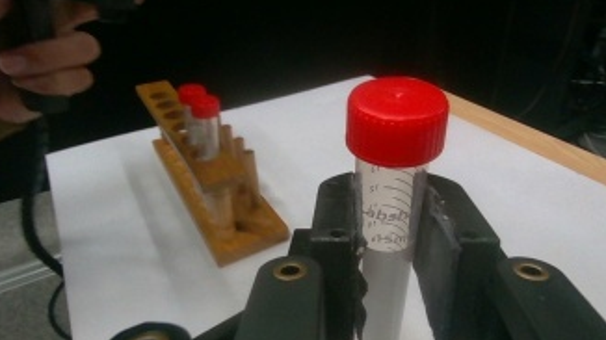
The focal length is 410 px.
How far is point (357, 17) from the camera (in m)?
1.391
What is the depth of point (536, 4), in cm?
138.2
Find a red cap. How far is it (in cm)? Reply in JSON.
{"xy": [398, 106], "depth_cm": 6.7}
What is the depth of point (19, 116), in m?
0.291
